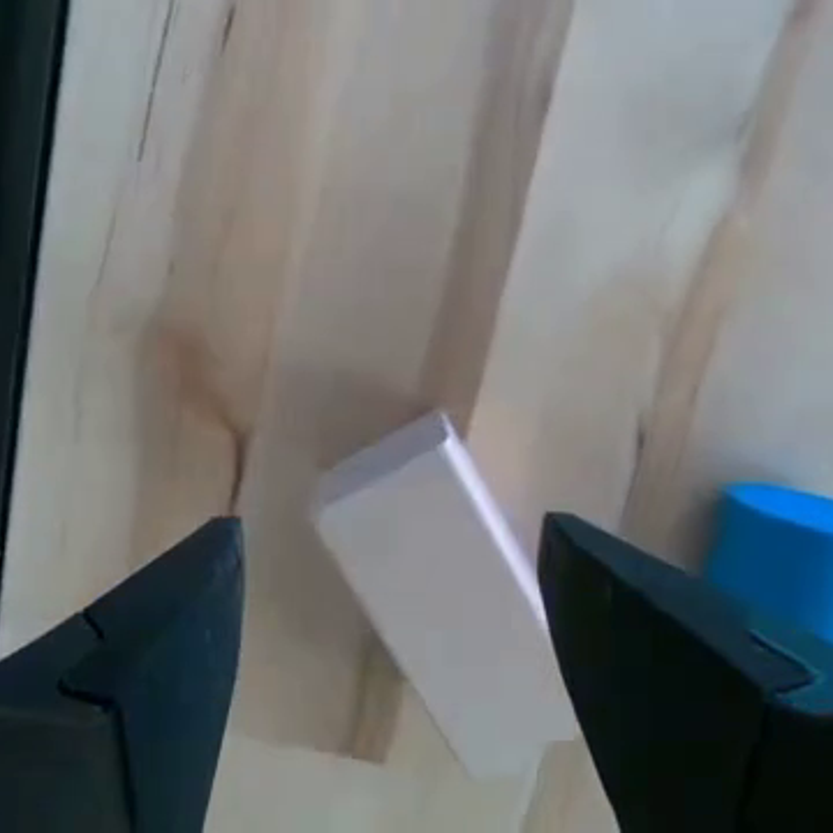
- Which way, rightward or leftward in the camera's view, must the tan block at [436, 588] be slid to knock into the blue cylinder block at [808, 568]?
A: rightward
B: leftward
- A
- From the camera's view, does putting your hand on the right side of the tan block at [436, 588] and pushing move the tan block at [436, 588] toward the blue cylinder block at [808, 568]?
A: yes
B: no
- B
